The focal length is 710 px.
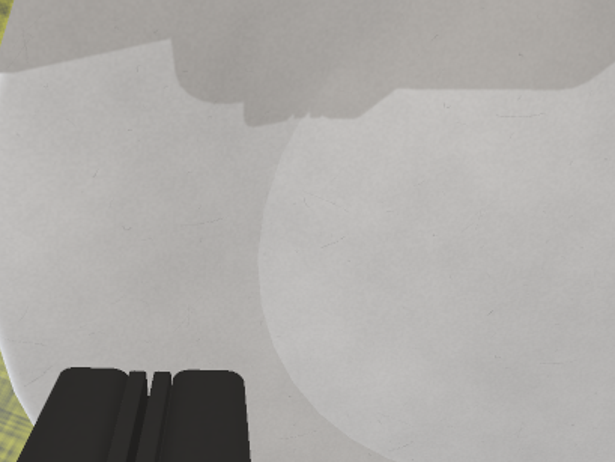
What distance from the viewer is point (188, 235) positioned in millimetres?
145

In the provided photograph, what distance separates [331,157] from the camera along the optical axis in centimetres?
14.5

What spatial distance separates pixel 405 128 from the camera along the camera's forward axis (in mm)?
143

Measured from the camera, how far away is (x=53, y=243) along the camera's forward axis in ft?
0.43

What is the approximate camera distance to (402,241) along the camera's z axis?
156 millimetres

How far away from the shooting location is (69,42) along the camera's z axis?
0.372ft

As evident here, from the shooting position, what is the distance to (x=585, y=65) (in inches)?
5.50

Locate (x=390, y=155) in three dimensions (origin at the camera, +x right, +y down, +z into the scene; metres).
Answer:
(0.016, -0.015, 0.146)

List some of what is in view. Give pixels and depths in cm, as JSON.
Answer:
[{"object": "plate", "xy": [438, 223], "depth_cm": 15.4}]

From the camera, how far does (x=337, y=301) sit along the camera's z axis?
16.2cm
